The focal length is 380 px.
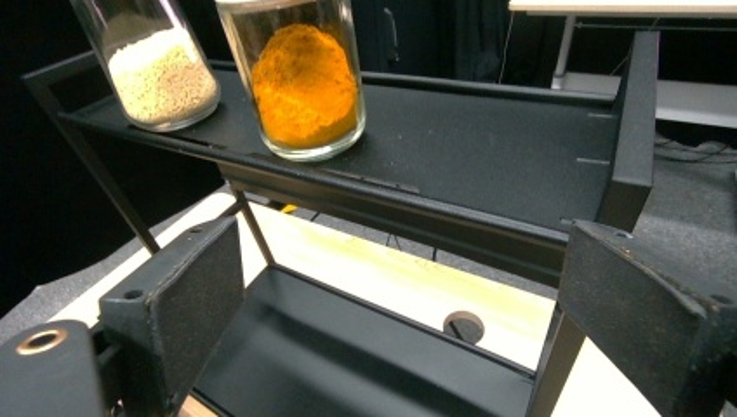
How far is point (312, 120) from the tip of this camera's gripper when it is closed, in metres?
0.077

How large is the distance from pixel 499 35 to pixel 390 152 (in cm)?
191.3

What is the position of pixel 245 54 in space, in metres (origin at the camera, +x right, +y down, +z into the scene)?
(-0.050, -0.063, 0.154)

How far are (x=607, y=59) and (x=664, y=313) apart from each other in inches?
73.20

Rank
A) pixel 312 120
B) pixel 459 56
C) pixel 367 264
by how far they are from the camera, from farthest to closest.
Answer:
pixel 459 56
pixel 367 264
pixel 312 120

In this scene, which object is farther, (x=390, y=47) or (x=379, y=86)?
(x=390, y=47)

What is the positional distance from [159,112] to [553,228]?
8.48 inches

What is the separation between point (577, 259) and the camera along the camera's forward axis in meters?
0.086

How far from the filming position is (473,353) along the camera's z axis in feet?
1.238

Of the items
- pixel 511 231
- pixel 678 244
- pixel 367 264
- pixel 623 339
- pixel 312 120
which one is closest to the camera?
pixel 623 339

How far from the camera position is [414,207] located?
0.464 ft

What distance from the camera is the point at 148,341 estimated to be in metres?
0.060

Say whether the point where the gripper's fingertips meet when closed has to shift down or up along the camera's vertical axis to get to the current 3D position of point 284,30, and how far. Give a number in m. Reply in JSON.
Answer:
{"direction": "up", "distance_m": 0.074}

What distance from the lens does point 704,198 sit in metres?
1.451

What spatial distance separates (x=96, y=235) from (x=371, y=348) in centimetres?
107.2

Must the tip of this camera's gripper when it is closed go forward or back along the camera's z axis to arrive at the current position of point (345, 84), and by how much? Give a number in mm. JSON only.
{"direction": "forward", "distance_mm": 54}

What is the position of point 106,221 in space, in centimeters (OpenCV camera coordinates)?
(-78.2, 4.0, 112.5)

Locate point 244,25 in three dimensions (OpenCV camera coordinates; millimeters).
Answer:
(-47, -70, 144)

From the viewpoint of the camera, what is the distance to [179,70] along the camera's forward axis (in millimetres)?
215

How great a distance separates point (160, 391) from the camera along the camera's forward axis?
62mm

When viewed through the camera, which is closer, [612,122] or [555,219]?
[555,219]

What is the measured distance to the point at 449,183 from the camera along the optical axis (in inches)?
6.07

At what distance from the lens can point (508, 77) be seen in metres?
1.913

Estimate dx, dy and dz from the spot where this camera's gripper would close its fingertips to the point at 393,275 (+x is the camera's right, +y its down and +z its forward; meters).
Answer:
(0.024, 0.080, 0.375)

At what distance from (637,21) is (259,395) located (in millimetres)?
1776

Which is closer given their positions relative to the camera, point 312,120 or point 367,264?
point 312,120

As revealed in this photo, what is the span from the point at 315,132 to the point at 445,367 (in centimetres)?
29.5
